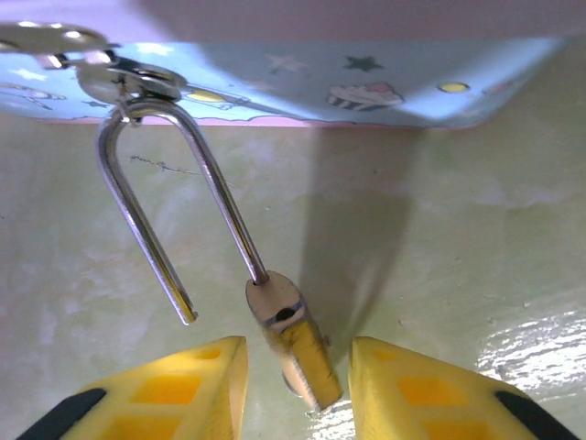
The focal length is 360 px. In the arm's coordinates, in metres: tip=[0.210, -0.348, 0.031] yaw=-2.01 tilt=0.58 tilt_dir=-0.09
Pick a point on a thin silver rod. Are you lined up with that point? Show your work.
Thin silver rod: pixel (141, 107)
Where the gripper would land: (297, 332)
Gap right in the image ≈ -0.031 m
Gap up in the image ≈ 0.054 m
Image right, in the arm's axes = (cos(yaw), sin(yaw)) = (cos(-2.01), sin(-2.01)) = (-0.425, -0.905)
Image up, in the arm's axes = (-sin(yaw), cos(yaw)) = (0.905, -0.425)
Move = gap right * image right + gap up * image up = -0.031 * (-0.425, -0.905) + 0.054 * (0.905, -0.425) = (0.062, 0.005) m
Target = tip + move = (0.210, -0.348) + (0.062, 0.005) = (0.272, -0.343) m
Distance to move = sqrt(0.062^2 + 0.005^2) = 0.062 m
Lined up (within 0.02 m)? 0.062 >= 0.02, so no
